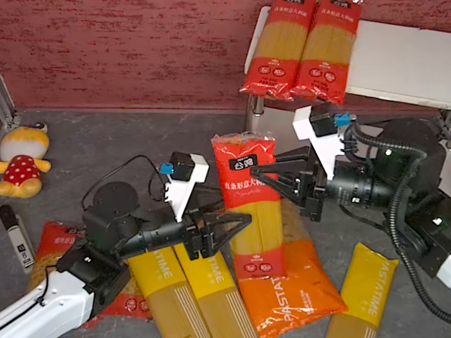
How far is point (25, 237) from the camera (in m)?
0.971
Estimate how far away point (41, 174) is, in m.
1.063
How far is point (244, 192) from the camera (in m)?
0.653
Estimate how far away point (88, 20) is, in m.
1.046
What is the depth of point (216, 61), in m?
1.128
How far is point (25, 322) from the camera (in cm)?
50.4
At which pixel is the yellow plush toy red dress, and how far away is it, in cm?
(22, 163), 104.4 cm
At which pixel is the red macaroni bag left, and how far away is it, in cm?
(126, 300), 87.2 cm
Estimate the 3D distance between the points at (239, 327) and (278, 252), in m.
0.202
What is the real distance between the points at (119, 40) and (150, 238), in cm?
60.5
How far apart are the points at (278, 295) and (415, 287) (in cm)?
40.3
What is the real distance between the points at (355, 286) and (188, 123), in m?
0.565
